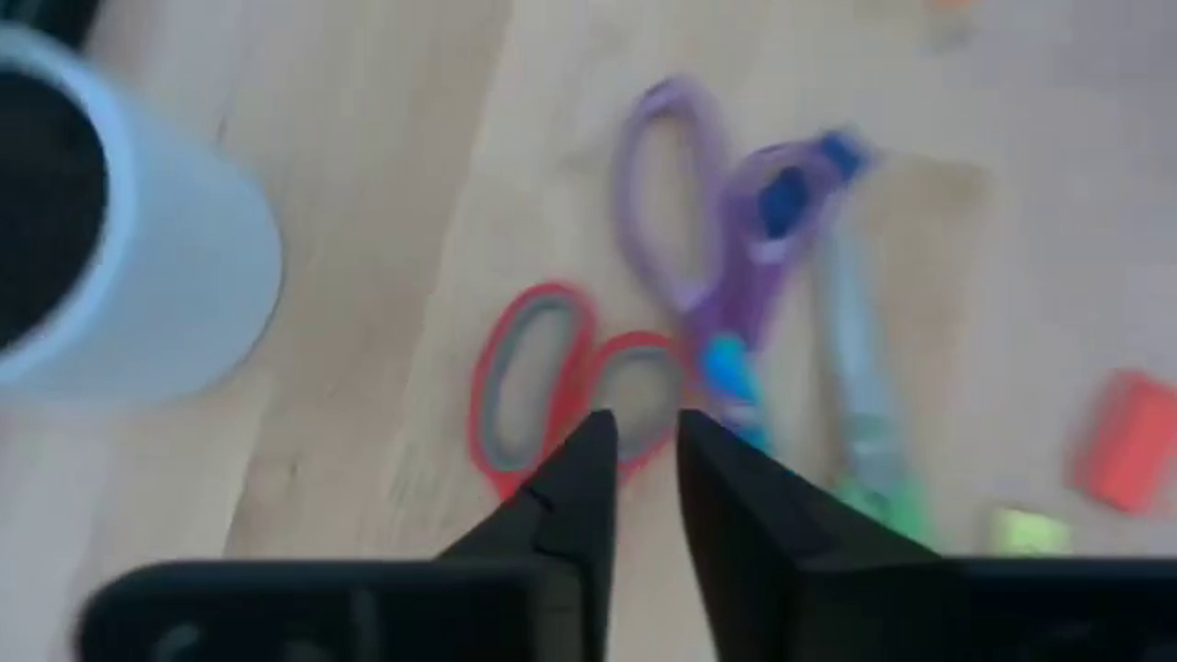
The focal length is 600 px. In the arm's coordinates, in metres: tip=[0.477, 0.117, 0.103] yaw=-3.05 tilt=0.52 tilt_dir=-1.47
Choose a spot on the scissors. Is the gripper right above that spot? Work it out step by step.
Scissors: at (607, 376)
Spot straight below the gripper: (625, 440)
Error right in the image ≈ -0.005 m
Error up in the image ≈ 0.023 m
Image right, in the arm's axes = (cos(yaw), sin(yaw)) = (cos(-3.05), sin(-3.05)) = (-0.996, -0.091)
Image up, in the arm's axes = (-sin(yaw), cos(yaw)) = (0.091, -0.996)
Move = error right * image right + error up * image up = -0.005 * (-0.996, -0.091) + 0.023 * (0.091, -0.996) = (0.007, -0.022) m
Goal = tip + move = (0.477, 0.117) + (0.007, -0.022) = (0.484, 0.095) m
Distance to move = sqrt(0.007^2 + (-0.022)^2) = 0.023 m
Lined up (within 0.02 m)? 0.023 >= 0.02, so no
